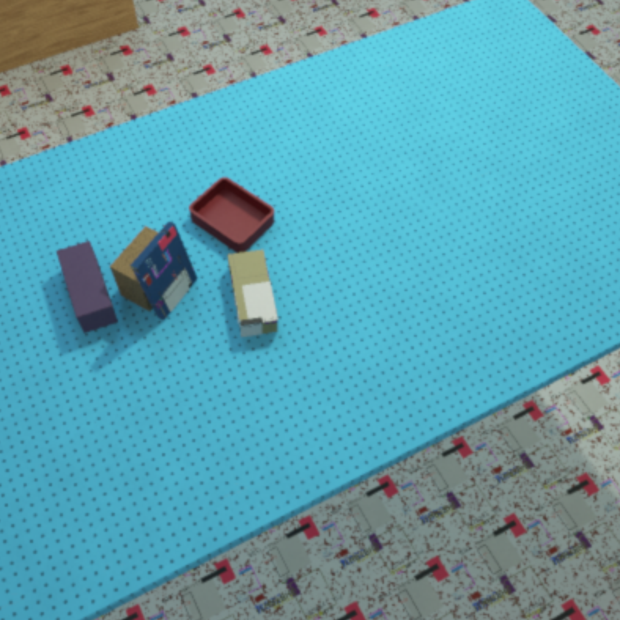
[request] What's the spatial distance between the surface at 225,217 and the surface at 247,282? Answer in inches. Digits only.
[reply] 5.8
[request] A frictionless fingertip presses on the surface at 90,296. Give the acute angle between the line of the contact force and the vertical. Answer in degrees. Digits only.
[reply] 0
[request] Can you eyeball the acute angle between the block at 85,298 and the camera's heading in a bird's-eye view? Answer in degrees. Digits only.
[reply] 27
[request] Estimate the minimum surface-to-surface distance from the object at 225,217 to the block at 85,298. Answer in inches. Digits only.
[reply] 6.1
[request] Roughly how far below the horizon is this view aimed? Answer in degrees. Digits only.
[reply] 59
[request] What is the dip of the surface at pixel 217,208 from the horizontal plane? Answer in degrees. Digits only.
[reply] 1
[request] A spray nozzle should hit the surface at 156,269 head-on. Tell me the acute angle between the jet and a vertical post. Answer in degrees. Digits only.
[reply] 78
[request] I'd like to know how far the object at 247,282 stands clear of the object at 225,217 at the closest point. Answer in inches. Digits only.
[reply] 0.9
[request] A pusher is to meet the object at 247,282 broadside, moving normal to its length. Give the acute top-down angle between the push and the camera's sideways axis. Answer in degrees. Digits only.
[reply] 16
